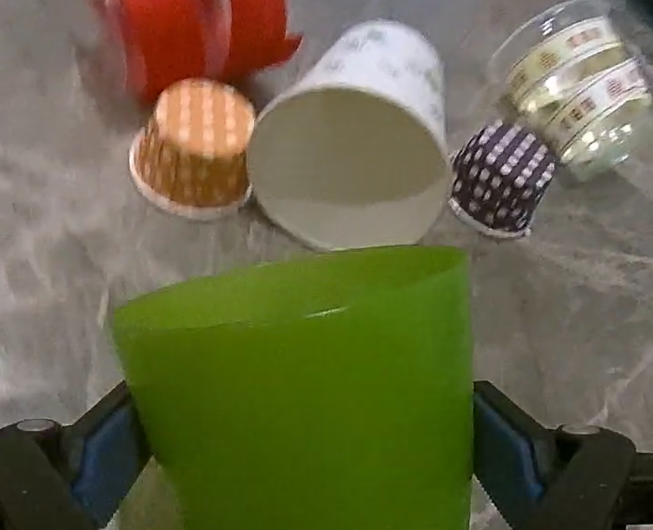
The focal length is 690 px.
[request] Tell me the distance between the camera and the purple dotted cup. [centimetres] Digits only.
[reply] 28.8
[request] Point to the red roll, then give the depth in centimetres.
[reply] 188,13, 24.5 cm
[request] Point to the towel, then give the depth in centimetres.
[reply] No towel in view.
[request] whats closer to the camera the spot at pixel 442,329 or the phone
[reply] Not found.
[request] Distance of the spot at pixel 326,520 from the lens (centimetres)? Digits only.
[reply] 11.7
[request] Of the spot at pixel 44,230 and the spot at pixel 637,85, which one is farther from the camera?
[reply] spot at pixel 637,85
